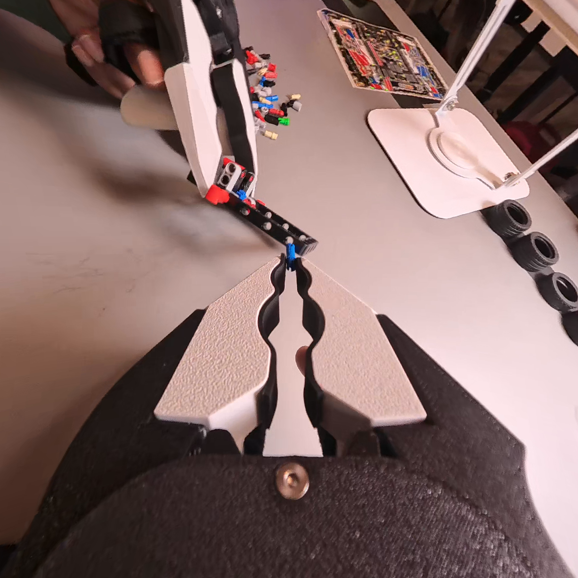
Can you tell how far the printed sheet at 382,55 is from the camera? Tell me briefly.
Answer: Roughly 16.5 inches from the viewpoint.
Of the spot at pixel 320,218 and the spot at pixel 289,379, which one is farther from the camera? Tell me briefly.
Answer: The spot at pixel 320,218 is the farther one.
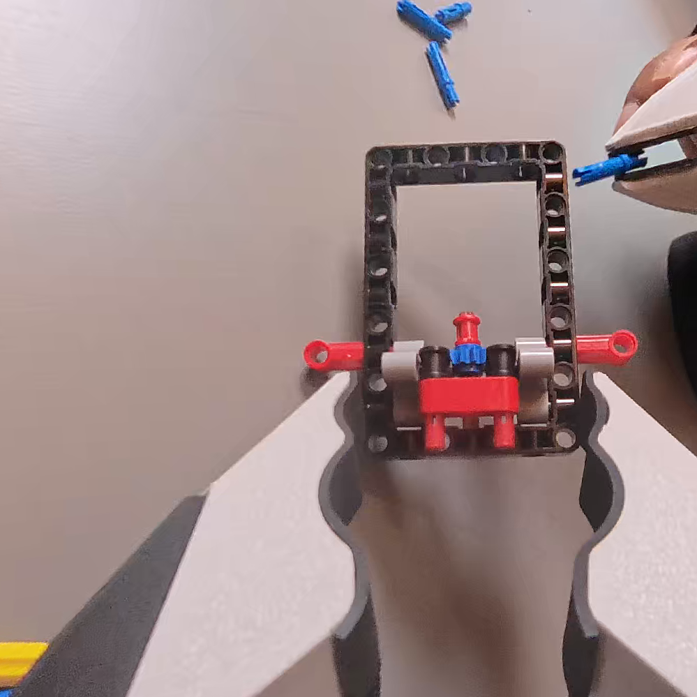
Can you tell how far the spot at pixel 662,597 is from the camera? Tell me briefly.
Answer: Roughly 2.5 inches from the viewpoint.
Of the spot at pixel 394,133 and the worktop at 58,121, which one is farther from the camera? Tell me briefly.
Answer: The spot at pixel 394,133 is the farther one.
